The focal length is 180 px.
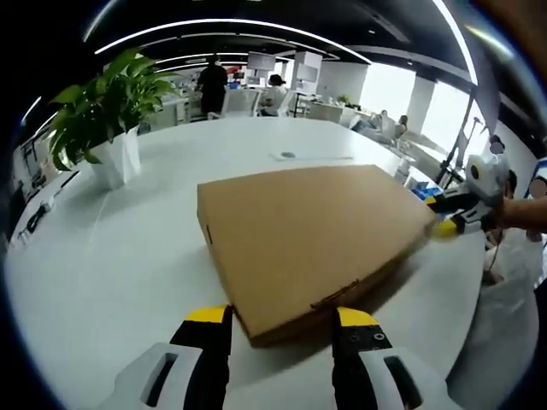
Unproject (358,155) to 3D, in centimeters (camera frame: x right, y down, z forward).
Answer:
(28.6, -26.4, 60.8)

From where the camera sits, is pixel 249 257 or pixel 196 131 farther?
pixel 196 131

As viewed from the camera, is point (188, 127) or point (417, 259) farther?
point (188, 127)

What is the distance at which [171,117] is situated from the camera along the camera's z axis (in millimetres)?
2024

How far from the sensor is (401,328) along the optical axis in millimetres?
169

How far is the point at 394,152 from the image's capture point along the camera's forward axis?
7.339 feet

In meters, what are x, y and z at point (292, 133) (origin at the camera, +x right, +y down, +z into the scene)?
(0.040, -0.372, 0.675)

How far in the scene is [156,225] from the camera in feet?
0.792

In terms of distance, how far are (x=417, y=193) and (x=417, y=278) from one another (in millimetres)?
254

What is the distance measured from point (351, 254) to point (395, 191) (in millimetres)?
160

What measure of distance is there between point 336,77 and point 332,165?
224.74 inches

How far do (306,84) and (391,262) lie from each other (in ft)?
12.535

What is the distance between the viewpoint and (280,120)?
0.851 meters

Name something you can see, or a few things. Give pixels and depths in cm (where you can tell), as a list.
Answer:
- white table (112, 264)
- potted plant (107, 115)
- shoe box (313, 234): 13.9 cm

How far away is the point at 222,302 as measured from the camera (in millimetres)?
178

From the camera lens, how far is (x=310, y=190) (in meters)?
0.182

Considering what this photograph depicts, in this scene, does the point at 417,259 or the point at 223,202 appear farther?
the point at 417,259

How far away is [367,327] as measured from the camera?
0.249ft
